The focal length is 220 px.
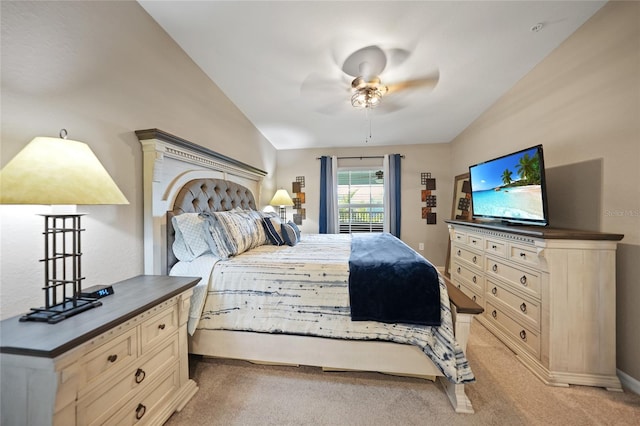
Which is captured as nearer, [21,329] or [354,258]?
[21,329]

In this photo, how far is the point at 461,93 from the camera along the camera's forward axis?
2580 millimetres

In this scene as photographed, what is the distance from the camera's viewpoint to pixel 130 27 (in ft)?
4.90

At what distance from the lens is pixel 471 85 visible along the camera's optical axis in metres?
2.43

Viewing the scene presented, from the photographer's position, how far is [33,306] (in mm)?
1024

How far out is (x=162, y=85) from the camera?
69.0 inches

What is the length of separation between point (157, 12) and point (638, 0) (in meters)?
3.11

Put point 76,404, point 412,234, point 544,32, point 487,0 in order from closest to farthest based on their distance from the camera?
point 76,404 < point 487,0 < point 544,32 < point 412,234

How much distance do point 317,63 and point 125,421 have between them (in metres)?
2.64

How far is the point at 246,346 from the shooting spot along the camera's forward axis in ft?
5.23

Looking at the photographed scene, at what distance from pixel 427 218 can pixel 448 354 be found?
3.41 meters

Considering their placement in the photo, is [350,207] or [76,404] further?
[350,207]

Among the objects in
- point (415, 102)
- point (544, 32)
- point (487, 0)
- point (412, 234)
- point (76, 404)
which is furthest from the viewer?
point (412, 234)

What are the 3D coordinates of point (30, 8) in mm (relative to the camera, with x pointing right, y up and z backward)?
(-1319, 932, -1023)

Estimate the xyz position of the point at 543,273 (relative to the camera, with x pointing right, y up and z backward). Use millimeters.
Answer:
(1603, -434, -1610)

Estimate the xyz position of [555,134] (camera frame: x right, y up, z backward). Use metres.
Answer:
(2.08, 0.69, -1.98)

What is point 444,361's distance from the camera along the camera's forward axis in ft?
4.36

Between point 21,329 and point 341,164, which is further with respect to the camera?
point 341,164

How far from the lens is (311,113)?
303 centimetres

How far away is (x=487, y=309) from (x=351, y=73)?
2.67m

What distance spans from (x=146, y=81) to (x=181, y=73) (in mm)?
404

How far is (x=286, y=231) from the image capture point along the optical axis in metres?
2.49

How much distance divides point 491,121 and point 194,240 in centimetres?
367
